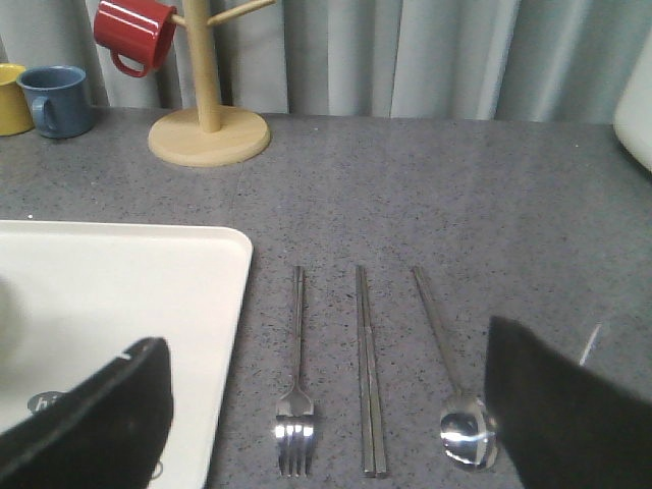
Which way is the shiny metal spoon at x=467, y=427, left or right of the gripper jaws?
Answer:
Pretty sure it's right.
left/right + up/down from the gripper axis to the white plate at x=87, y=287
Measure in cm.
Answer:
To line the gripper up with the white plate at x=87, y=287 in its own frame, it should move 20 cm to the left and 12 cm down.
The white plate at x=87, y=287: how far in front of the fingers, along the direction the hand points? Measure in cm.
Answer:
That'd be 27 cm.
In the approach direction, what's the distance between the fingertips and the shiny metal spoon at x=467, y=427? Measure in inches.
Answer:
The shiny metal spoon at x=467, y=427: 7 in.
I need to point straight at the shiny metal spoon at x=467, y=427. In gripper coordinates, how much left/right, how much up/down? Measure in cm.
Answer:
Move 9 cm to the right and 16 cm down.
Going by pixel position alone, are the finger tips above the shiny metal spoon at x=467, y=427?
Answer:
Yes.
